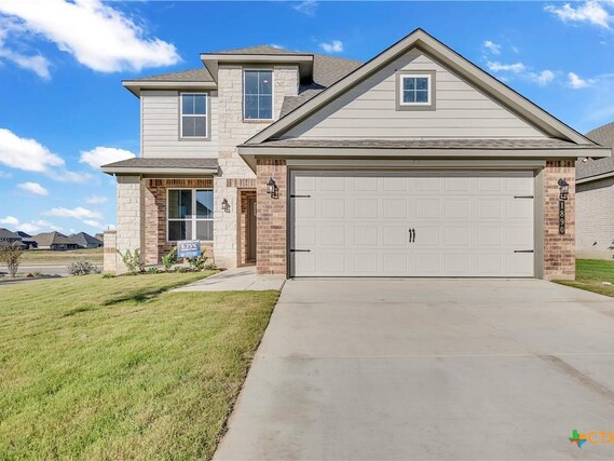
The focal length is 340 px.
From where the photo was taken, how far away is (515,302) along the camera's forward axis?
6.38 meters

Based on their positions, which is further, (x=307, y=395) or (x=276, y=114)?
(x=276, y=114)

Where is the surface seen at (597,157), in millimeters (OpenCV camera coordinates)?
(7296, -1843, 8465)

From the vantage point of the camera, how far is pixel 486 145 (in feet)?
28.3

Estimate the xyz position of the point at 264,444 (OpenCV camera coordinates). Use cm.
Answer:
(-30, 155, 250)

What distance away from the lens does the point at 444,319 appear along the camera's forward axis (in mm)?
5409

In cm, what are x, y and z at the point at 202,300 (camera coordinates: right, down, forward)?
(-199, 134, 662)

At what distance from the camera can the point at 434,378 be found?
3440 millimetres

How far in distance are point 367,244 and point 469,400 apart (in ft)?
19.5

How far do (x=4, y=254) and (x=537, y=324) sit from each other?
2423 cm

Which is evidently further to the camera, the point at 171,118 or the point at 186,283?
the point at 171,118

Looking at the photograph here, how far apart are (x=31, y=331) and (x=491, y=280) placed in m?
9.42

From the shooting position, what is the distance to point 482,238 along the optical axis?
8.78 meters

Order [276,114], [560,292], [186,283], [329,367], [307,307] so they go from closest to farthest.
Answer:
[329,367]
[307,307]
[560,292]
[186,283]
[276,114]

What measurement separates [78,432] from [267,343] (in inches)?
84.8

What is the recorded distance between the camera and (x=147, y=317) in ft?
18.3

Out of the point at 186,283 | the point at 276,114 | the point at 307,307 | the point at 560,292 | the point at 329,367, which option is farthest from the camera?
the point at 276,114

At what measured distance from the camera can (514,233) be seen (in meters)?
8.78

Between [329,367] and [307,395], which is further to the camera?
[329,367]

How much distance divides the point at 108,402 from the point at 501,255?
8.93 meters

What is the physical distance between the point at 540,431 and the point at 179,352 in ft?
11.7

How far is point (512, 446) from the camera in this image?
7.97 ft

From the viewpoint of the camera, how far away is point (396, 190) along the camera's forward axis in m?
8.90
